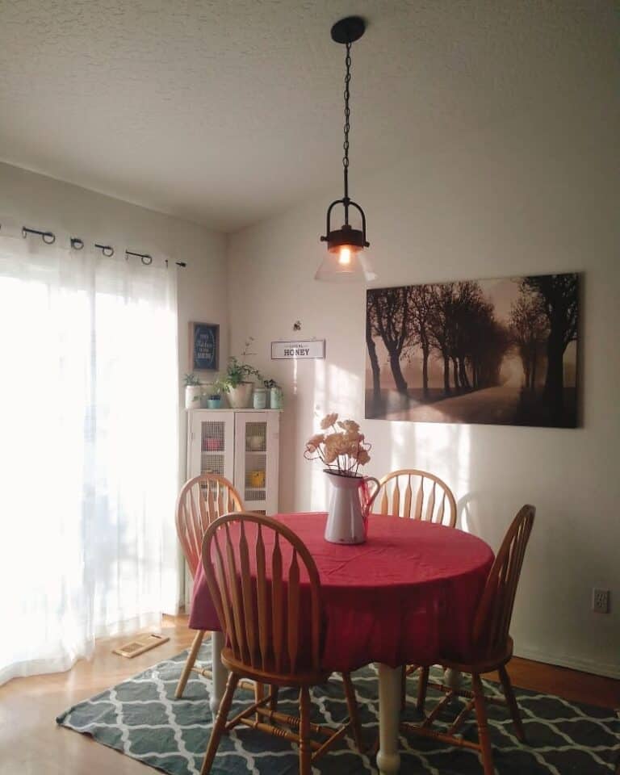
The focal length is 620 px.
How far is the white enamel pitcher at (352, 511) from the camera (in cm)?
248.4
